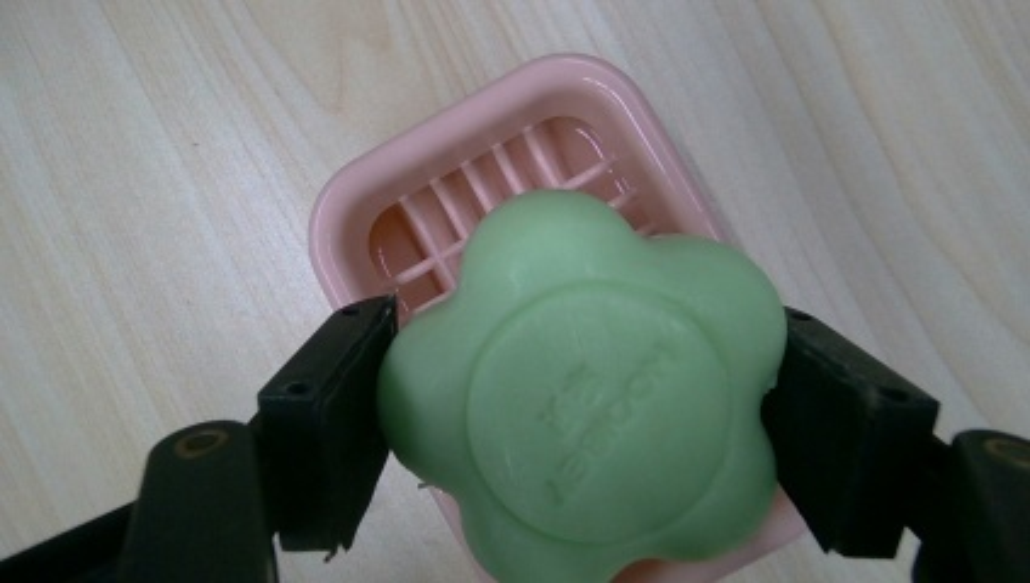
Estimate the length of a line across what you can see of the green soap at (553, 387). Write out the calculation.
Real span ≈ 5.8 cm
Endpoints: (380, 387), (768, 387)
Span in the image = 768 − 380 = 388 px
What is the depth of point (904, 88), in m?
0.15
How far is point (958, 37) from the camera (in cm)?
14.6
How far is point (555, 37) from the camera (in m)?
0.15
